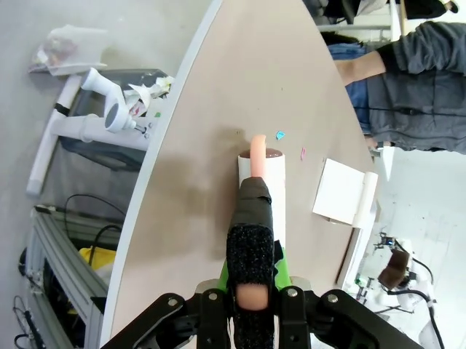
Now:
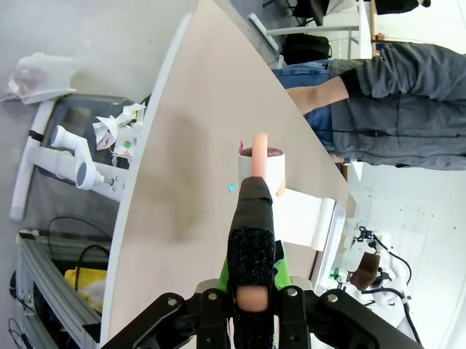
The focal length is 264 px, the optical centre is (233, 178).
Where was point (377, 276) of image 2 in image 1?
[405, 276]
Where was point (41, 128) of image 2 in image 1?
[68, 102]
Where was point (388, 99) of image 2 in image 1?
[423, 76]
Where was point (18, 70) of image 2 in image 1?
[49, 40]
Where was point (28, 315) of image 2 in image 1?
[35, 293]
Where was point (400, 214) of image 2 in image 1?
[423, 222]
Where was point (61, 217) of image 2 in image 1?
[80, 194]
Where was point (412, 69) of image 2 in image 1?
[447, 45]
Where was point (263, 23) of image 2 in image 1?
hidden
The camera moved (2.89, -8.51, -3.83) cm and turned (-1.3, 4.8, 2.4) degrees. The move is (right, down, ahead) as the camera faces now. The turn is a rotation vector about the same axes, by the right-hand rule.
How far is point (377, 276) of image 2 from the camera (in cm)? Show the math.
In image 1: (405, 276)
Lens distortion: too large to triangulate
Depth ≈ 104.0 cm
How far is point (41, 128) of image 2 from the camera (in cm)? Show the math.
In image 1: (68, 102)
Lens distortion: too large to triangulate
Depth ≈ 79.7 cm
